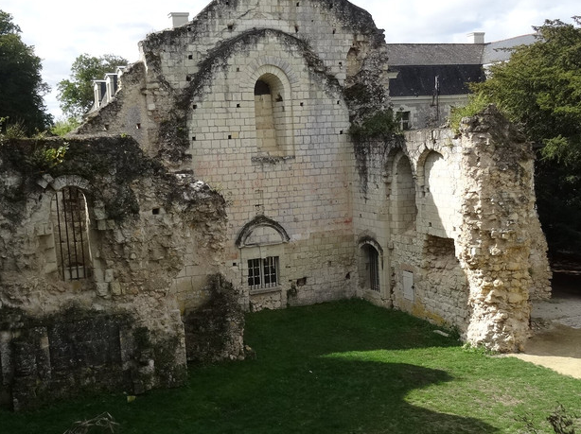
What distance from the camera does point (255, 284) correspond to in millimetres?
17078

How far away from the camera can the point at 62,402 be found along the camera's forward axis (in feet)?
35.1

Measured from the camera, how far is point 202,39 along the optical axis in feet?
53.3

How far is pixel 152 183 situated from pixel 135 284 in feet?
5.90

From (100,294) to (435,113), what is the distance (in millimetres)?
27548

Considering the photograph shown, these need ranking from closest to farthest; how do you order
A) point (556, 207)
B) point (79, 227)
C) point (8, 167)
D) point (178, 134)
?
1. point (8, 167)
2. point (79, 227)
3. point (178, 134)
4. point (556, 207)

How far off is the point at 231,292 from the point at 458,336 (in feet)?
16.7

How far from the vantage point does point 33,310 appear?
424 inches

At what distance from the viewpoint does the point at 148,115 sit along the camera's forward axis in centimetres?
1586

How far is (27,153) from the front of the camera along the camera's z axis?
1061cm

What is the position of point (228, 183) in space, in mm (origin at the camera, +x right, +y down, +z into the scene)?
(-1570, -831, 16515)

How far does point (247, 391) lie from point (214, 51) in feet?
28.5

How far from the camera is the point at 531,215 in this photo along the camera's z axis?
1587cm

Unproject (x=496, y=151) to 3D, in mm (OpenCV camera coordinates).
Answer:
(4124, -1312, 13535)

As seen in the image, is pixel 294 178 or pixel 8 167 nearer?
pixel 8 167

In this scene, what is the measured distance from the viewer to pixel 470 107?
18381 mm

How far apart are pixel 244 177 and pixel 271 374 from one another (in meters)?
5.94

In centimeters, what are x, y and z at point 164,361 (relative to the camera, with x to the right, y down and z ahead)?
(-223, 255, 1148)

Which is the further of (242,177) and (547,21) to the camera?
(547,21)

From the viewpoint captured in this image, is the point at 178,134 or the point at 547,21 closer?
the point at 178,134

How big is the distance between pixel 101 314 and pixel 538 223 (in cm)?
1173

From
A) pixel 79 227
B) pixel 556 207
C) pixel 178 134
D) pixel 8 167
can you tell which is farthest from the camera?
pixel 556 207

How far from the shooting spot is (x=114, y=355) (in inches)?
442
